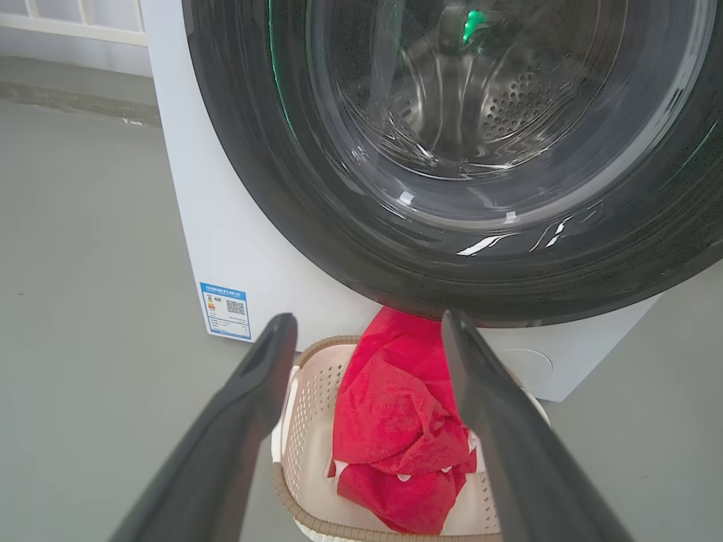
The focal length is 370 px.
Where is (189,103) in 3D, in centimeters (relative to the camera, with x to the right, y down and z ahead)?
(-16.9, -16.5, 35.6)

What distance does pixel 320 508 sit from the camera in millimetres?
421

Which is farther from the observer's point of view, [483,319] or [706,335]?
[706,335]

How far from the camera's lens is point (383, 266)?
15.75 inches

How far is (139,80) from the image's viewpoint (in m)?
1.145

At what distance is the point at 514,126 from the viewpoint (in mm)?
351

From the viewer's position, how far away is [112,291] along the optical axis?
0.653 meters

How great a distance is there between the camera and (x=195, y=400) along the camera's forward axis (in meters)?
0.521

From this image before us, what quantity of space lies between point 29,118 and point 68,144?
0.220 meters

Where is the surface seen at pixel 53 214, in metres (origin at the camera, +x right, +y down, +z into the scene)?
(-0.675, -0.124, 0.793)

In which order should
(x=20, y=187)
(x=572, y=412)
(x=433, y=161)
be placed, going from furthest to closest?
(x=20, y=187), (x=572, y=412), (x=433, y=161)

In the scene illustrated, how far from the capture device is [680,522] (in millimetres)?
453

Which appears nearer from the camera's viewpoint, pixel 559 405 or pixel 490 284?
pixel 490 284

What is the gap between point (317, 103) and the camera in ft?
1.132

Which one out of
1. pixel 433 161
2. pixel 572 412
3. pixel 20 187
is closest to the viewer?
pixel 433 161

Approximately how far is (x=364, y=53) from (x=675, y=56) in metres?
0.252

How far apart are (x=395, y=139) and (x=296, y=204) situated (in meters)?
0.124

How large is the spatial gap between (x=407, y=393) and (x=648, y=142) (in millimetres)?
315

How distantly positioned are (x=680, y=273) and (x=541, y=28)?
0.845 feet

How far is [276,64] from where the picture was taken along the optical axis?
0.311m

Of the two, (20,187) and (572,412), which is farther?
(20,187)

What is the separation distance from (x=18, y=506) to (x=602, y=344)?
2.387 feet

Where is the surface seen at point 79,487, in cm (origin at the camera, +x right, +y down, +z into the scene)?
(-33.1, 25.5, 42.6)
